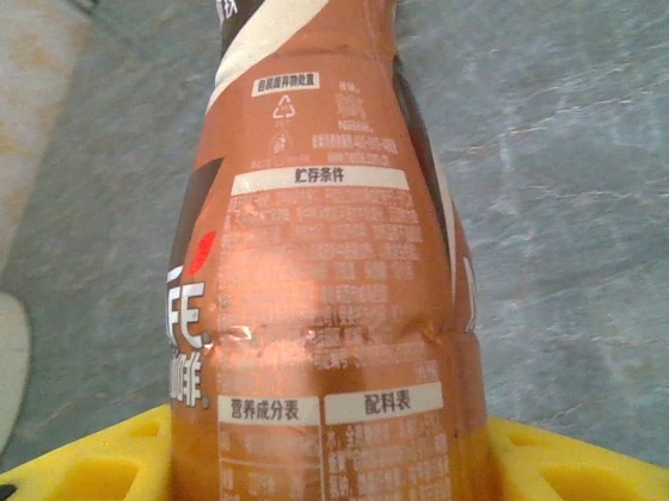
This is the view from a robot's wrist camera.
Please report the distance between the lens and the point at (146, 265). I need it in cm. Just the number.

41.1

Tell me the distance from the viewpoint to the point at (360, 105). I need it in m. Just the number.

0.072

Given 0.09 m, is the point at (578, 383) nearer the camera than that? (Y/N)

N

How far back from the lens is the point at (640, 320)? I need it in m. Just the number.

0.196

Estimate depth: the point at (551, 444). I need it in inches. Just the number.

2.9

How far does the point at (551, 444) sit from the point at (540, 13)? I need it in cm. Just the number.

27.2

